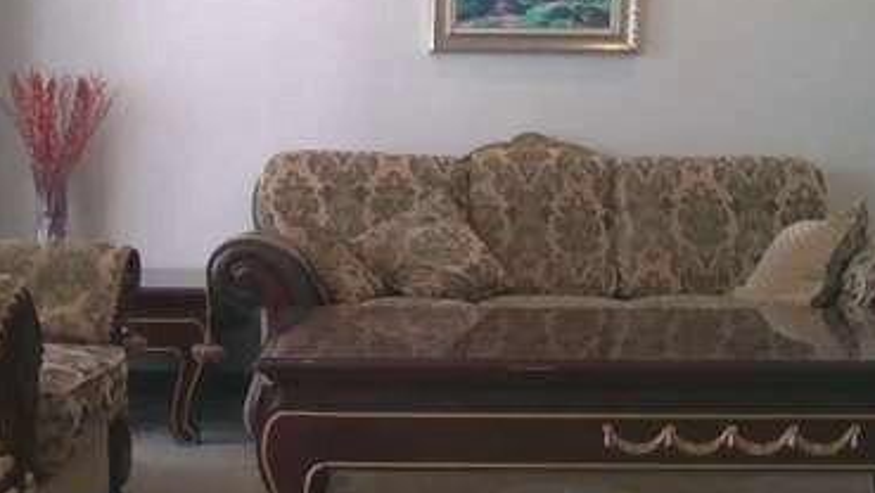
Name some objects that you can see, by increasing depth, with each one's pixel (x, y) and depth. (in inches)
1. wooden side table: [169, 311], 114.9 in
2. patterned throw pillow: [345, 278], 115.3 in
3. patterned throw pillow: [805, 264], 117.2 in
4. patterned throw pillow: [430, 250], 124.8 in
5. red flower vase: [53, 202], 139.5 in

